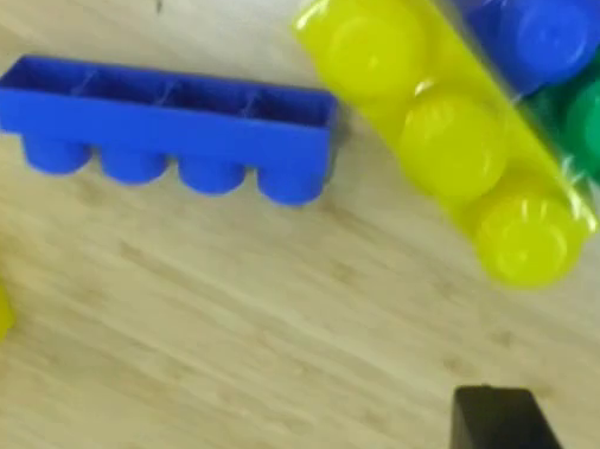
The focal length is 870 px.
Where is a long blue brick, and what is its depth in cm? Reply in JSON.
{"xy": [172, 124], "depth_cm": 33.5}
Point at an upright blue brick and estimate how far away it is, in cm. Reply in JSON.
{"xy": [537, 11], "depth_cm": 22.1}
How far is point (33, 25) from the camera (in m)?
0.35
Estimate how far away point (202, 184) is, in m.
0.35
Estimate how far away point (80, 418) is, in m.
0.47
